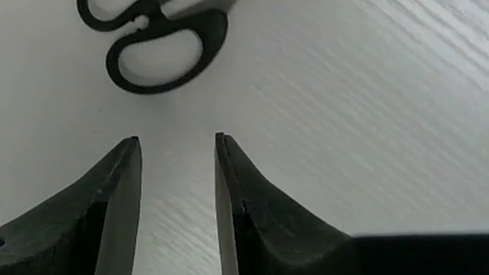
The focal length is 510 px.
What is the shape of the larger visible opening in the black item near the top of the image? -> The opening is roughly oval.
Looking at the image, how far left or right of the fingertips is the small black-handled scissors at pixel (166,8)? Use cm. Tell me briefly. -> Around 0.6cm left.
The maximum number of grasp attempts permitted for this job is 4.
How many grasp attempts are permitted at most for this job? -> At most 4 grasp attempts are permitted.
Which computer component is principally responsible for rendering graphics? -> The graphics processing unit
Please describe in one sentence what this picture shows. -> The picture shows two dark gripper fingers above a pale surface, with a pair of black-handled scissors partly visible at the top left.
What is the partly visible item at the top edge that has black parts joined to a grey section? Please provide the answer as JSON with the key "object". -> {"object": "scissors"}
